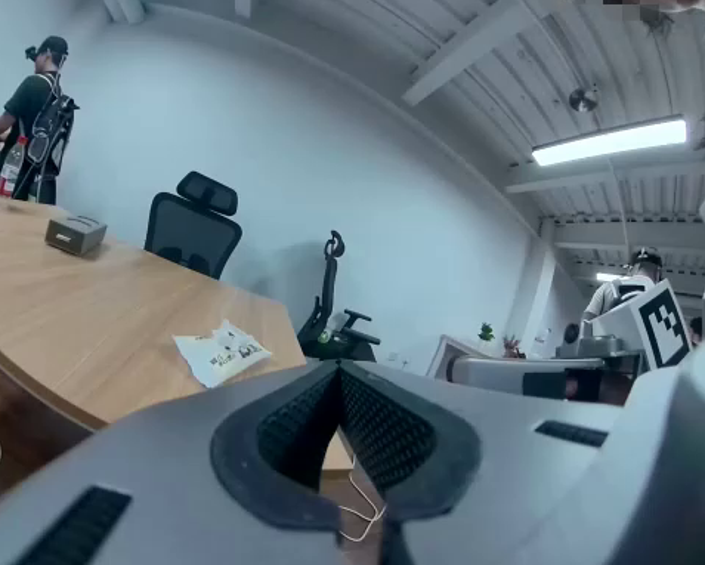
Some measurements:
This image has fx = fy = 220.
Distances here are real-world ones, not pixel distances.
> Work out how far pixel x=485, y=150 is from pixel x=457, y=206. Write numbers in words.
ninety centimetres
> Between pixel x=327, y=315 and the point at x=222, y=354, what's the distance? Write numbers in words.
one hundred fifteen centimetres
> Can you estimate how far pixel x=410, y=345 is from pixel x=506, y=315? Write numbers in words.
one hundred eighty-seven centimetres
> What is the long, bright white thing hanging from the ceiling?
A strip light
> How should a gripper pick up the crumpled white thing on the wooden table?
Pinch it gently by a raised edge
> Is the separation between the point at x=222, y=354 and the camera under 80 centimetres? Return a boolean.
true
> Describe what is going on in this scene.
This is an office-like room with pale walls, a white beamed ceiling and a bright strip light. A wooden table holds a crumpled white packet and a dark box, with black office chairs nearby. People wearing caps stand at the far left and far right, and the gripper's jaws show at the bottom.
